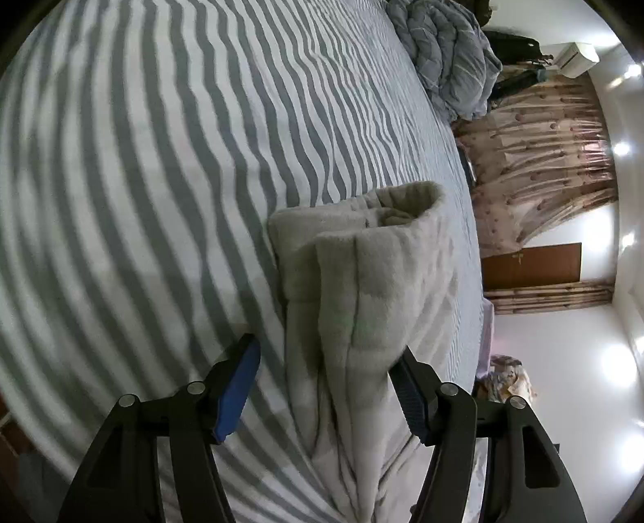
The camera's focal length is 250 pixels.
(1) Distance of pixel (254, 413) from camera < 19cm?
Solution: yes
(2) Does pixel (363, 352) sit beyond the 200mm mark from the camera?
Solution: no
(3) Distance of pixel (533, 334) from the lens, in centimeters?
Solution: around 232.6cm
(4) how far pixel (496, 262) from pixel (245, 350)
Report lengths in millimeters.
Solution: around 3721mm
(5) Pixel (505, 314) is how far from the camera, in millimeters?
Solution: around 2903mm
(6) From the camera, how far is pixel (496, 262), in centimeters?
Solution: around 288.7cm
